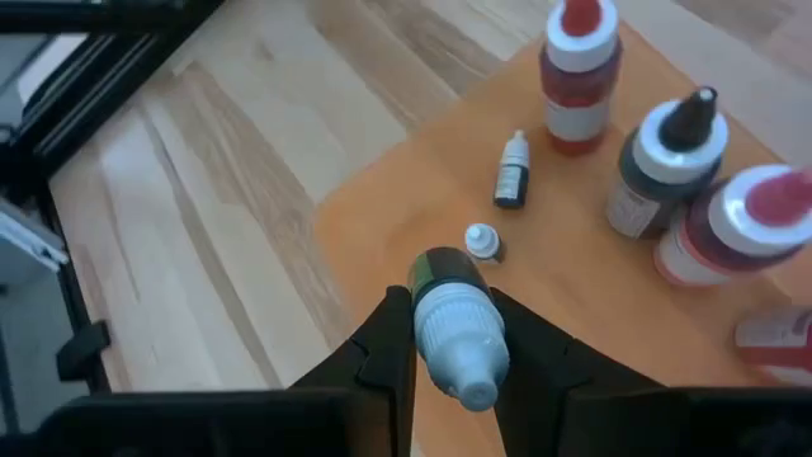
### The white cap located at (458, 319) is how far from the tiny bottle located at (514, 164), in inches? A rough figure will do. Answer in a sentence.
Measured in 3D, the distance from the tiny bottle located at (514, 164) to the white cap located at (458, 319) is 7 in.

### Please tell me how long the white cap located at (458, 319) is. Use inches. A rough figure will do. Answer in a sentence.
The actual length of the white cap located at (458, 319) is close to 1 in.

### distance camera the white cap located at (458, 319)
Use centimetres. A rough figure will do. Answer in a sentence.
The estimated depth of the white cap located at (458, 319) from the camera is 8 cm.

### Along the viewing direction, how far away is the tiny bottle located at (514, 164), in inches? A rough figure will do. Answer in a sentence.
From the lens, the tiny bottle located at (514, 164) is about 10 in away.

